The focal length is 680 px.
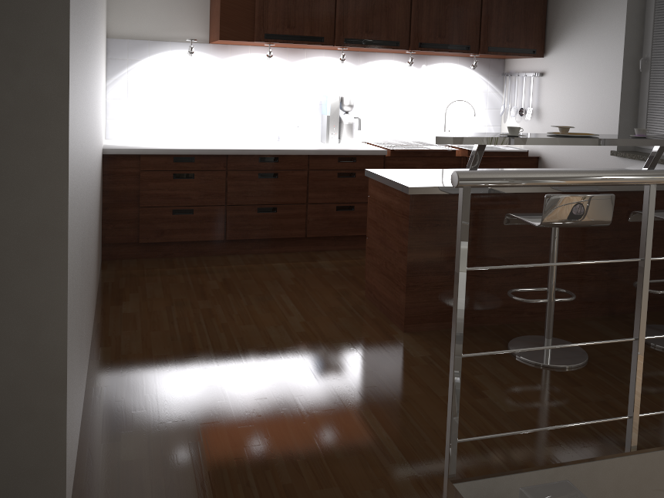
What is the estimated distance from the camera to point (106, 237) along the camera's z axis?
4.82 m

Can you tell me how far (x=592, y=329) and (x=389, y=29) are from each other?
2.61 metres

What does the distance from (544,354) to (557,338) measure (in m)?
0.32

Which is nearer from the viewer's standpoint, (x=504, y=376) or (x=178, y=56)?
(x=504, y=376)

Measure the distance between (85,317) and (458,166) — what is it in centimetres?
345

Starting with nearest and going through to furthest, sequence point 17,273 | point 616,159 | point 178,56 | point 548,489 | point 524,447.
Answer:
point 17,273, point 548,489, point 524,447, point 616,159, point 178,56

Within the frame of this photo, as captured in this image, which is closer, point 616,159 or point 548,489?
point 548,489

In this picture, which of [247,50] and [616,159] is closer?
[616,159]

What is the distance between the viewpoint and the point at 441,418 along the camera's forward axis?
284 centimetres

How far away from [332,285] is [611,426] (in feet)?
6.73

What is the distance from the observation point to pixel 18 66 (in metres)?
1.72

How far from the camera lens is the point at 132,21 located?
16.6ft

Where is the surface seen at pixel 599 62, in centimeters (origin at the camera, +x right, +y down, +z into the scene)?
(199, -137, 483)

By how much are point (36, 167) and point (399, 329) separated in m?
2.37

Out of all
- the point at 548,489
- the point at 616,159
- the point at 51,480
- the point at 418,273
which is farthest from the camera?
the point at 616,159

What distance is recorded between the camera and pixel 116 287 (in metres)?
4.30

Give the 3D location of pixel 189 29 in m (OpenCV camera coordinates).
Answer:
(-1.14, -1.74, 5.20)

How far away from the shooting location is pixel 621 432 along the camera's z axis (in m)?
2.79

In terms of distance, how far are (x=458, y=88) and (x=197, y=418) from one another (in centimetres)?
417

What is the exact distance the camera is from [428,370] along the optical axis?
3.28 meters

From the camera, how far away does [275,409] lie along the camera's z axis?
2871mm

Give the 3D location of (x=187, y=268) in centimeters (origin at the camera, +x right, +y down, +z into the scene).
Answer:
(-99, 13, 475)

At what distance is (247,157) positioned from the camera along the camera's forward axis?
16.2 feet
